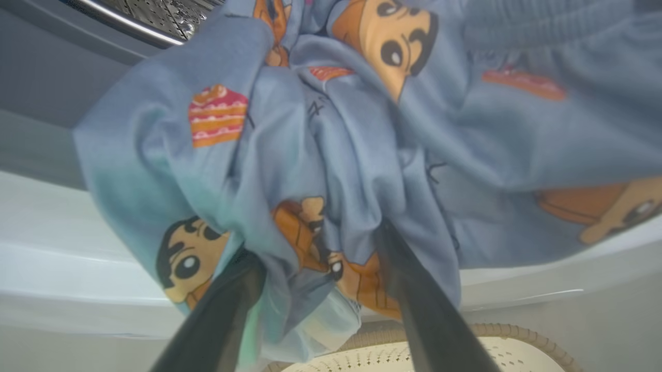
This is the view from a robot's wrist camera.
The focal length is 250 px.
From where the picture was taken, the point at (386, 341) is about 8.2 in away.
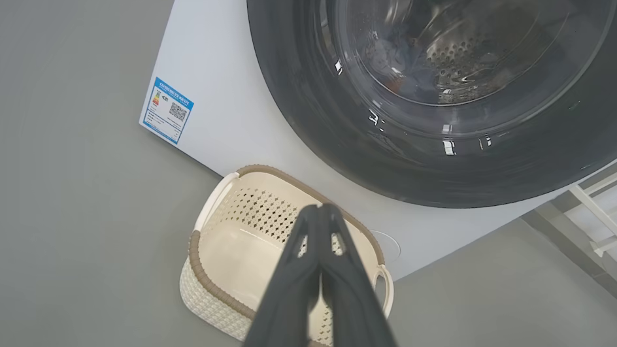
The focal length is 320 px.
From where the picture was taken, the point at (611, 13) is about 10.9 in away.
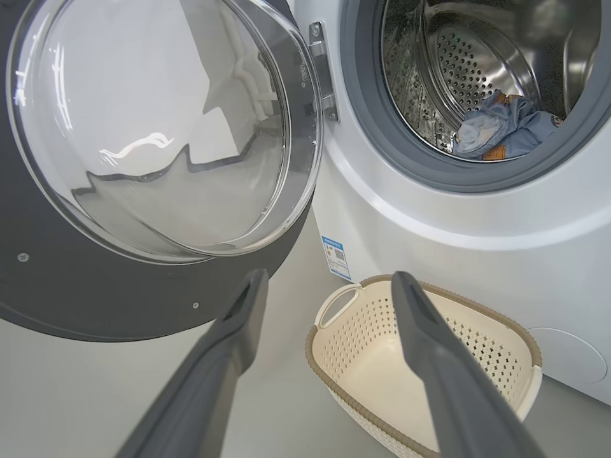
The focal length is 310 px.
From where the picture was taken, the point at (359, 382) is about 20.6 in away.
